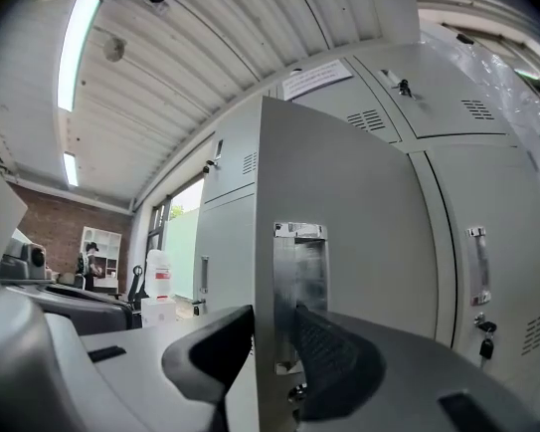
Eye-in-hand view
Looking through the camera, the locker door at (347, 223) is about 11.9 centimetres away.
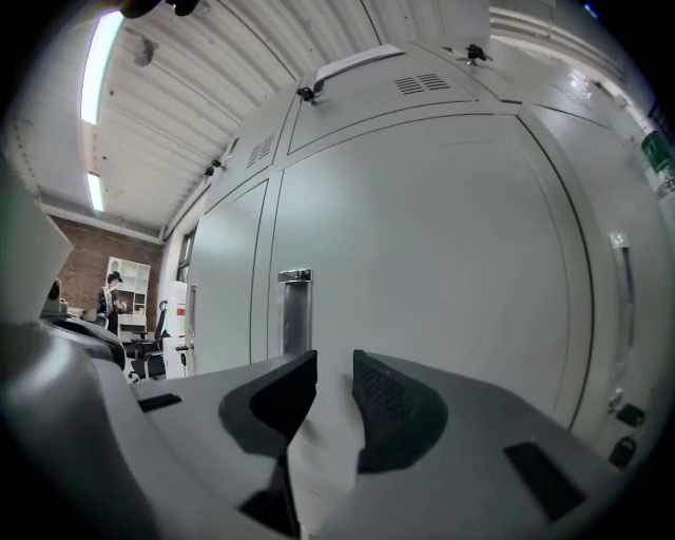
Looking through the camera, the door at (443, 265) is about 9.3 centimetres away.
